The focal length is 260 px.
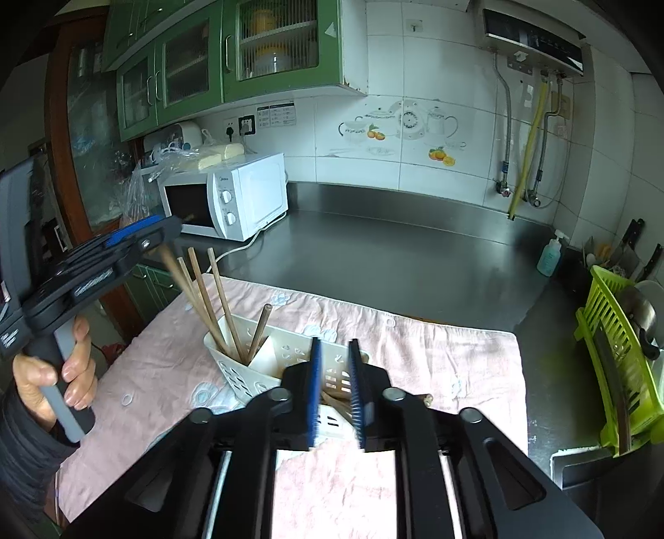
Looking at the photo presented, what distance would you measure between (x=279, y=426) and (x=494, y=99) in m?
0.99

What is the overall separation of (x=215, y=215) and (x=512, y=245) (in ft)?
3.54

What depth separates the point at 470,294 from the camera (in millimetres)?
581

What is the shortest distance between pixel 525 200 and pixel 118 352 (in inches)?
85.62

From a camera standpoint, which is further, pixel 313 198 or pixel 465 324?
pixel 313 198

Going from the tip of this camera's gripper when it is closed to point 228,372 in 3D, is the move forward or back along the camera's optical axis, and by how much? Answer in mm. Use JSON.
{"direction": "forward", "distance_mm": 169}

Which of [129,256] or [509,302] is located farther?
[509,302]

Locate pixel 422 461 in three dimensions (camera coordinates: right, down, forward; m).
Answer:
(0.022, 0.043, 0.048)

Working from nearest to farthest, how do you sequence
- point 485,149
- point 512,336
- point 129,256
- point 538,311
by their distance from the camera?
point 129,256 → point 512,336 → point 538,311 → point 485,149

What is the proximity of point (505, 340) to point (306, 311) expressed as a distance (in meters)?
0.42

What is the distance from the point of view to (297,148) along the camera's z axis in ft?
2.99

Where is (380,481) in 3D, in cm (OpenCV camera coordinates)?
(6.5, 26.0, 25.5)

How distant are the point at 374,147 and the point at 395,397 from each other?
923mm

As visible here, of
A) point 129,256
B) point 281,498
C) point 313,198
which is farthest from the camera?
point 313,198

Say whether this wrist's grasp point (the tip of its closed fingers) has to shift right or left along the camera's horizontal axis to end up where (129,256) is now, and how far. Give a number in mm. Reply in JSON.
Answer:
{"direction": "left", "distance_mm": 135}

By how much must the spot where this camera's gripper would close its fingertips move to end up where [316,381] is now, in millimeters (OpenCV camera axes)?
(-7, 0, -40)

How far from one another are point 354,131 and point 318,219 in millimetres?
364

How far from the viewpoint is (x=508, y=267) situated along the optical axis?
2.248ft

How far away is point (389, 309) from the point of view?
544 mm

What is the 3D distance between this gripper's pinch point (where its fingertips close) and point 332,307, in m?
0.41

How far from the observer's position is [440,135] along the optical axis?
71.6 centimetres

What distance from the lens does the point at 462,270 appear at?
0.67 meters

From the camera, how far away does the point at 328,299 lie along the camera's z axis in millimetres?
553

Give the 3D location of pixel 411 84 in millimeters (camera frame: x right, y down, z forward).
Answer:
(269, -666, 639)

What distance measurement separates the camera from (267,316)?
21.9 cm

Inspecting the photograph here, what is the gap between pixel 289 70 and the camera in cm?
47.9
